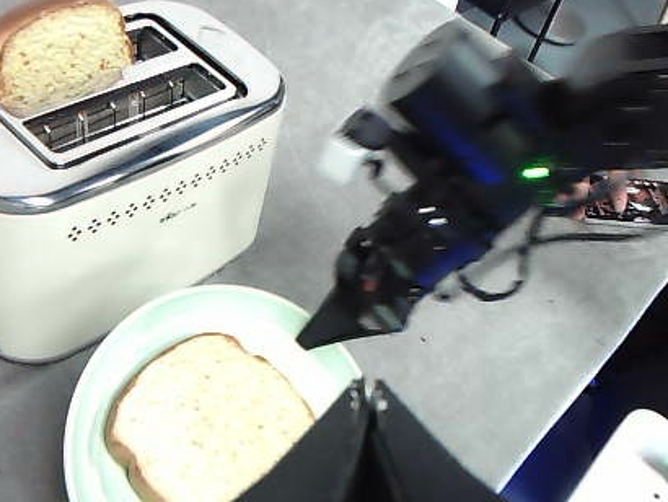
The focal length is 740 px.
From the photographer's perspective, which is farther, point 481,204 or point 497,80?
point 481,204

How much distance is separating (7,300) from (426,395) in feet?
1.07

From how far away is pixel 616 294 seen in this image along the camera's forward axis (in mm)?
753

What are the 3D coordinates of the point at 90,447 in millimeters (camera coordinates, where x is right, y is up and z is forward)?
(-162, -131, 502)

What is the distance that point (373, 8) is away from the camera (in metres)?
1.03

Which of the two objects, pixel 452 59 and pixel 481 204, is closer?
pixel 452 59

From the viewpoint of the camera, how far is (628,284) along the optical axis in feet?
2.52

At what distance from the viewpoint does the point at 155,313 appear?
0.55 meters

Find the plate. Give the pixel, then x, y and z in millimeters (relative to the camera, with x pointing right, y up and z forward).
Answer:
(98, 418), at (-161, -115, 517)

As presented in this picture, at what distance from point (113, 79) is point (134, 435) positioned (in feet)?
0.82

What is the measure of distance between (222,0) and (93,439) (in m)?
0.63

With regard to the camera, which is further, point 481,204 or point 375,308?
point 375,308

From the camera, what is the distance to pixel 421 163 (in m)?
0.42

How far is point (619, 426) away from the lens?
0.64m

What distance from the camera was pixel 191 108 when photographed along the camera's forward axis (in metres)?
0.51

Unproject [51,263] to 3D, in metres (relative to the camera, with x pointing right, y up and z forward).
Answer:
(-0.176, -0.008, 0.470)

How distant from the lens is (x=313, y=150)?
79.8 centimetres

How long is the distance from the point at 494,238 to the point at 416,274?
5.3 centimetres
